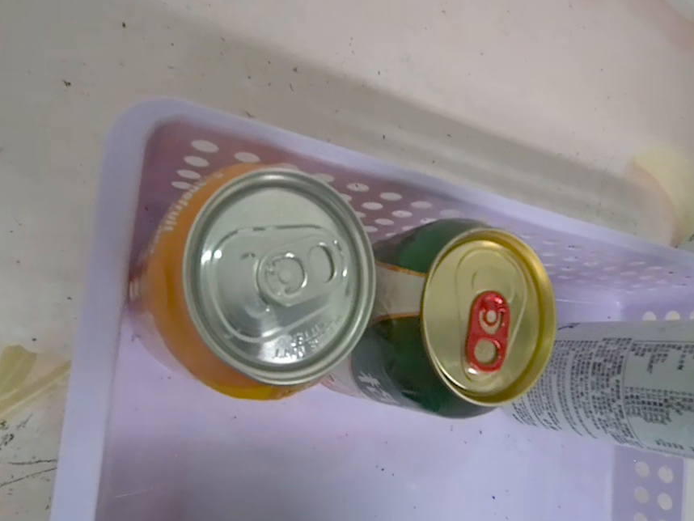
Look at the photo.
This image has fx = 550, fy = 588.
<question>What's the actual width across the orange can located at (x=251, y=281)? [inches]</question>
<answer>2.4</answer>
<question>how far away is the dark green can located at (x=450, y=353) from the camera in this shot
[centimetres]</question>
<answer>17.2</answer>
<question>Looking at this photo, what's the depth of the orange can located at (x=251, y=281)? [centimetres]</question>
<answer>14.4</answer>
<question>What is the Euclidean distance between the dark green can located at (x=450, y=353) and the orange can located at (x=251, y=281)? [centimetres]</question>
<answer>6.7</answer>
